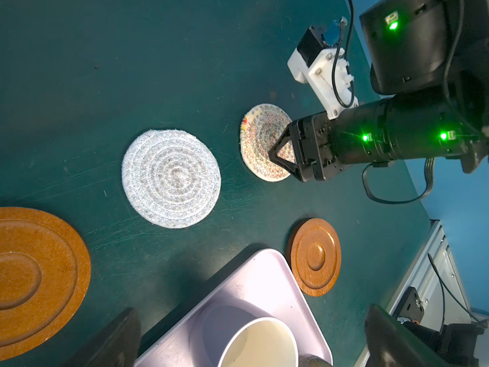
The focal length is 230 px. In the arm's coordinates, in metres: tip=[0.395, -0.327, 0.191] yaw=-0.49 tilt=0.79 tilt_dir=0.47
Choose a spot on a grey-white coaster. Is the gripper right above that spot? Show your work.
Grey-white coaster: at (169, 164)
Going straight down, the gripper lands at: (168, 256)
Error right in the picture ≈ -0.005 m
Error up in the picture ≈ 0.094 m
Picture right, in the arm's axes = (cos(yaw), sin(yaw)) = (cos(-0.49), sin(-0.49)) = (0.882, -0.471)
Picture up, in the arm's axes = (-sin(yaw), cos(yaw)) = (0.471, 0.882)
Move = error right · picture right + error up · picture up = -0.005 · (0.882, -0.471) + 0.094 · (0.471, 0.882) = (0.040, 0.085) m
Target = tip + move = (0.395, -0.327) + (0.040, 0.085) = (0.435, -0.242) m
Distance to move = √(0.040² + 0.085²) = 0.094 m
Lined up (within 0.02 m)? 0.094 ≥ 0.02, so no
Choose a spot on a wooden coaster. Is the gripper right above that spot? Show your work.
Wooden coaster: at (312, 245)
Going straight down, the gripper lands at: (168, 256)
Error right in the picture ≈ 0.213 m
Error up in the picture ≈ -0.002 m
Picture right, in the arm's axes = (cos(yaw), sin(yaw)) = (cos(-0.49), sin(-0.49)) = (0.882, -0.471)
Picture up, in the arm's axes = (-sin(yaw), cos(yaw)) = (0.471, 0.882)
Move = error right · picture right + error up · picture up = 0.213 · (0.882, -0.471) + (-0.002) · (0.471, 0.882) = (0.187, -0.102) m
Target = tip + move = (0.395, -0.327) + (0.187, -0.102) = (0.582, -0.429) m
Distance to move = √(0.187² + (-0.102)²) = 0.213 m
Lined up (within 0.02 m)? 0.213 ≥ 0.02, so no
